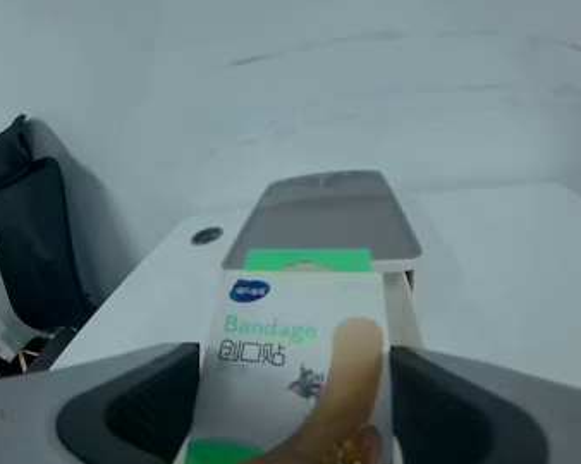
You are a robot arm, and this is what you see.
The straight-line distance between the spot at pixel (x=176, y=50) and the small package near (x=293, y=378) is 61.7 cm.
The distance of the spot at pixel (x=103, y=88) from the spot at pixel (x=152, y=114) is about 15.7 cm.
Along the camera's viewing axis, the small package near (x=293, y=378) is 8.4 cm out.
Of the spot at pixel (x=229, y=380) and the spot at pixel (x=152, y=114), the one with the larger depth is the spot at pixel (x=152, y=114).
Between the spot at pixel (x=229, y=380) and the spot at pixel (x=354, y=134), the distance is 50.9 cm.
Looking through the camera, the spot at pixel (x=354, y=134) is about 50.0 cm away.
